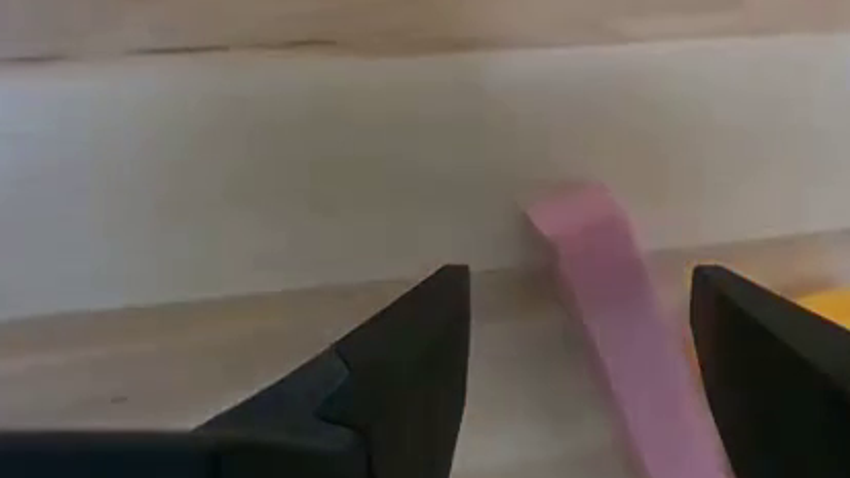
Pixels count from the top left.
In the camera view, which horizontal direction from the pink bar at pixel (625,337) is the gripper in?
left

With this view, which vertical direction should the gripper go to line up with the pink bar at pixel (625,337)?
down

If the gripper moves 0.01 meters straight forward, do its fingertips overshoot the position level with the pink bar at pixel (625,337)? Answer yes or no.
no

